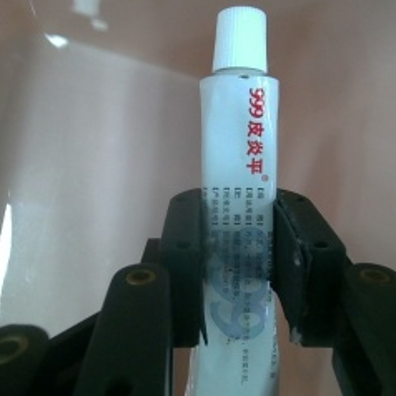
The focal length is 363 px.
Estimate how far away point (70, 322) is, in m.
0.170
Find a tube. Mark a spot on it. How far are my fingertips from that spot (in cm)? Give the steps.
Where the fingertips would meet: at (234, 220), depth ≈ 11.4 cm
Tube: at (238, 122), depth ≈ 9.5 cm
Ahead = object depth − fingertip depth = 9.5 − 11.4 = -1.9 cm
Right of the fingertips ≈ 0.0 cm
Down from the fingertips ≈ -2.7 cm
Distance = √(ahead² + right² + down²) = √((-1.9)² + 0.0² + (-2.7)²) = 3.3 cm
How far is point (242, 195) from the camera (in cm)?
9.6
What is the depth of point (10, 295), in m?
0.163
